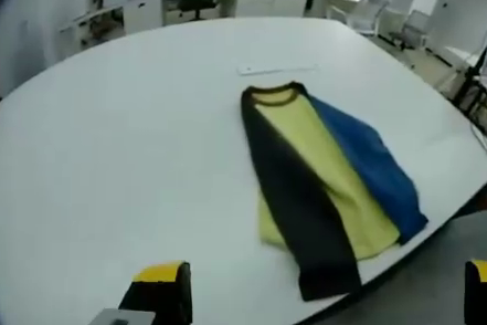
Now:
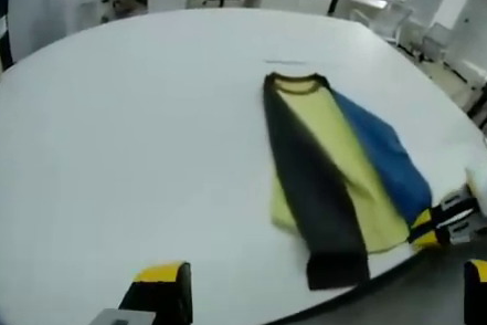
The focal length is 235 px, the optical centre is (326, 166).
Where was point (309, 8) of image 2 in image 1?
[285, 9]
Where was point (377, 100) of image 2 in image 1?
[357, 100]
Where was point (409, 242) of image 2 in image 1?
[399, 244]
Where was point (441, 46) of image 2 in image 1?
[421, 33]
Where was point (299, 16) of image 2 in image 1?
[274, 20]
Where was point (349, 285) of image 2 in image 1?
[341, 294]
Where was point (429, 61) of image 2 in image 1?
[410, 48]
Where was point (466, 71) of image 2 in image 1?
[449, 55]
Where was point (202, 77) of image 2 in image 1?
[181, 99]
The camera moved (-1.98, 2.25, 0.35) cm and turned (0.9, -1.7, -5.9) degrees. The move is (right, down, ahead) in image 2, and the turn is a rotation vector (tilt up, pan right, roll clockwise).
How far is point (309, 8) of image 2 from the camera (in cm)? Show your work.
Same point in image 1: (285, 9)
Lens distortion: too large to triangulate
Depth: about 215.1 cm
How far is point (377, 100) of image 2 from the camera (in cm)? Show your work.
Same point in image 1: (357, 100)
Lens distortion: small
Without the rotation = (357, 100) rotated by (-0.9, 1.7, 5.9) degrees = (370, 108)
Shift in y = 108 - 100 = 8 px, too small to triangulate
Depth: about 62.1 cm
